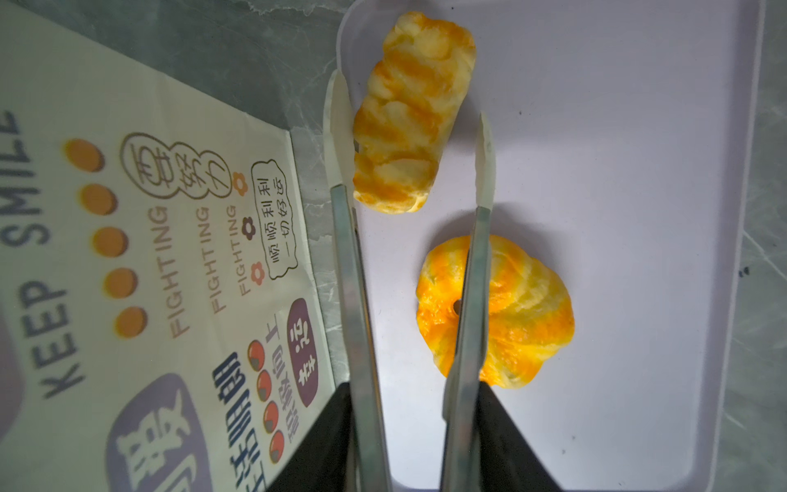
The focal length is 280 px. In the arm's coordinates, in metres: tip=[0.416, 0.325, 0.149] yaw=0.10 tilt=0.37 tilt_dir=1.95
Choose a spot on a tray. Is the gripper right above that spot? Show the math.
Tray: at (613, 89)
Going straight down, the gripper lands at: (423, 294)
Gap right in the image ≈ 0.129 m
Gap up in the image ≈ 0.134 m
Image right, in the arm's axes = (cos(yaw), sin(yaw)) = (cos(0.10), sin(0.10)) = (0.995, 0.100)
Image up, in the arm's axes = (-sin(yaw), cos(yaw)) = (-0.100, 0.995)
Move = gap right · image right + gap up · image up = 0.129 · (0.995, 0.100) + 0.134 · (-0.100, 0.995) = (0.115, 0.146) m
Goal = tip + move = (0.416, 0.325) + (0.115, 0.146) = (0.531, 0.471) m
Distance to move = √(0.115² + 0.146²) = 0.186 m
Lined up (within 0.02 m)? 0.186 ≥ 0.02, so no
